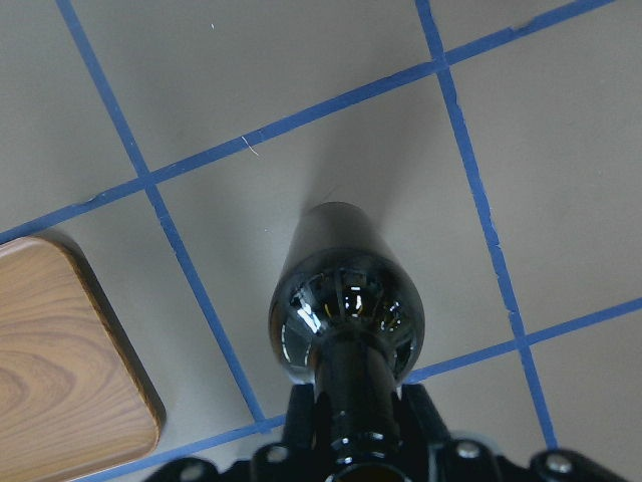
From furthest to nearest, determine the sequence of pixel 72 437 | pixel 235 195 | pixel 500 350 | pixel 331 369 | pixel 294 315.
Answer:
pixel 72 437
pixel 500 350
pixel 235 195
pixel 294 315
pixel 331 369

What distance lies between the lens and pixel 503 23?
32.9cm

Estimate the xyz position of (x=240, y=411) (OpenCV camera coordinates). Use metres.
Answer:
(-0.078, 0.156, 0.419)

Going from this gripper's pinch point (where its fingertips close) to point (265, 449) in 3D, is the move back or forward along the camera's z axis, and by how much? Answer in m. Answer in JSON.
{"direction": "back", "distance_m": 0.046}

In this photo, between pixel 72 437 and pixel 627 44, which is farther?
pixel 72 437

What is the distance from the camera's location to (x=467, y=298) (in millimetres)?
385

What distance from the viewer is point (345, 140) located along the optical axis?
1.160 ft

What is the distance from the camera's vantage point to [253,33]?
1.100ft

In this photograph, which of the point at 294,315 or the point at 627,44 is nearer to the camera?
the point at 294,315

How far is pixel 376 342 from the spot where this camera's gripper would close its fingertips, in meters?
0.028

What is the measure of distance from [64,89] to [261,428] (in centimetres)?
32.6

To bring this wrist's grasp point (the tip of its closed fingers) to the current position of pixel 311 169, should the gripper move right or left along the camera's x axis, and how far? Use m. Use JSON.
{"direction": "left", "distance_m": 0.023}

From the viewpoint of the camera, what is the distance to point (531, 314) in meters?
0.388

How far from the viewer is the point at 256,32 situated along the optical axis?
1.100 ft

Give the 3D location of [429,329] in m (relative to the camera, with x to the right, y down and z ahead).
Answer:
(0.087, 0.078, 0.393)

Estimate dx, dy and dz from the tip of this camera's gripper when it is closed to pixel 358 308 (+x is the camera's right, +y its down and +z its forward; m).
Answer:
(0.002, -0.031, 0.028)

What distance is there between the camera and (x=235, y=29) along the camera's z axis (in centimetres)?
33.5

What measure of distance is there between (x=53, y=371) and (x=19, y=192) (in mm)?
160

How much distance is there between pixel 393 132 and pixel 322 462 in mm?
274

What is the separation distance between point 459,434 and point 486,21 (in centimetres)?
34.5

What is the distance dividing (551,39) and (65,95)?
0.361m

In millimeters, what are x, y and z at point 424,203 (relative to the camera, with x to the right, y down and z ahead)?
(77, -27, 365)

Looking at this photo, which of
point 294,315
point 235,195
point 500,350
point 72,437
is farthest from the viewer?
point 72,437

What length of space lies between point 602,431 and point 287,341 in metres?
0.367

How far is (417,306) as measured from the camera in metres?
0.209

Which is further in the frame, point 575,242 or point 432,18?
point 575,242

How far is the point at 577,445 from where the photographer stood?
16.54 inches
